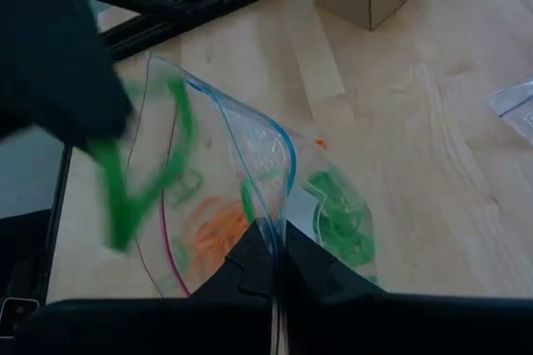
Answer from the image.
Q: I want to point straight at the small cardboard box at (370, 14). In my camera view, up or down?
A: up
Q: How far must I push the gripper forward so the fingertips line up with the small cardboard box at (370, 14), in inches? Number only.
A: 12.7
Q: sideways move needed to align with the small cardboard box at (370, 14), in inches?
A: right by 5.7
